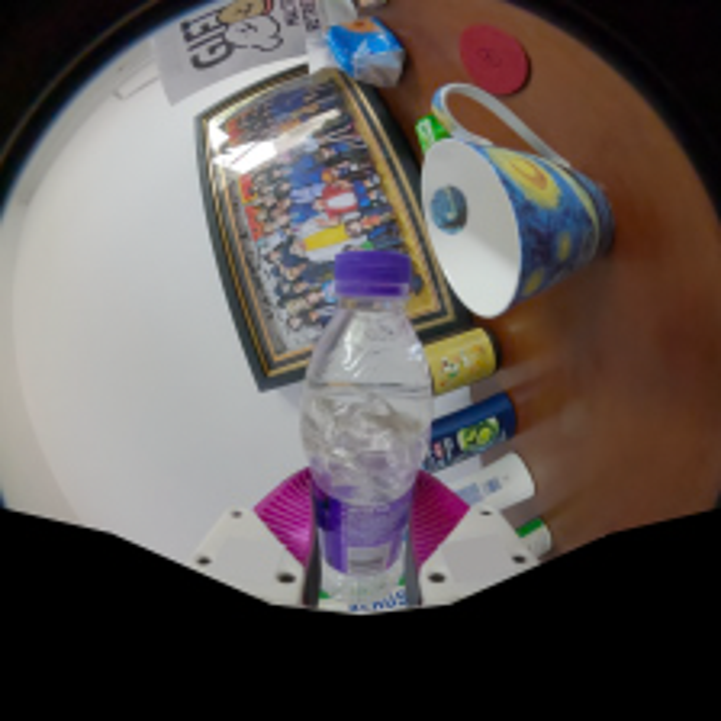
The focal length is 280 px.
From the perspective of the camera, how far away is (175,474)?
20.45 inches

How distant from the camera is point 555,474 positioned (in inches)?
9.83

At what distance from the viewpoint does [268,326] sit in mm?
426

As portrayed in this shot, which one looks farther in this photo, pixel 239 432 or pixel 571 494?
pixel 239 432

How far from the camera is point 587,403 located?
0.596 feet

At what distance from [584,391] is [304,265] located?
38.9 centimetres

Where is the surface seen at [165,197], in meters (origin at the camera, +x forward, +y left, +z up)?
(0.417, 0.430, 0.352)

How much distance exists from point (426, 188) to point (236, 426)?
1.693 feet

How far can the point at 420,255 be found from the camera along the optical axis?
37.9cm

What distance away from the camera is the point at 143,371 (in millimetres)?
477

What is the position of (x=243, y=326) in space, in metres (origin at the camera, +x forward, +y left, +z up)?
(0.407, 0.185, 0.050)

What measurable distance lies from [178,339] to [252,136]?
1.359 feet

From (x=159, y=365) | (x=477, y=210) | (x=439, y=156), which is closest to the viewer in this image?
(x=439, y=156)

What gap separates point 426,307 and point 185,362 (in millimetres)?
460

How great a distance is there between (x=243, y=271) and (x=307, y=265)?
0.109 metres

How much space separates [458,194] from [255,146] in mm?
418

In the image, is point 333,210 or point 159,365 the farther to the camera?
point 159,365

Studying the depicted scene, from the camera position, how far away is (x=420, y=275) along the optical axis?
38.7 cm

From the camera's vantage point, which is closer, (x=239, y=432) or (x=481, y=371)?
(x=481, y=371)

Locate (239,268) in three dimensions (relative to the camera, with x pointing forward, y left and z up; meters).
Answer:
(0.404, 0.196, 0.144)

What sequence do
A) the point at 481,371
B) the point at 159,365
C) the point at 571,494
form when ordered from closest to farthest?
the point at 571,494 < the point at 481,371 < the point at 159,365

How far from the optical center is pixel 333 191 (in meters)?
0.365

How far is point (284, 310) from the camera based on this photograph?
41.9cm
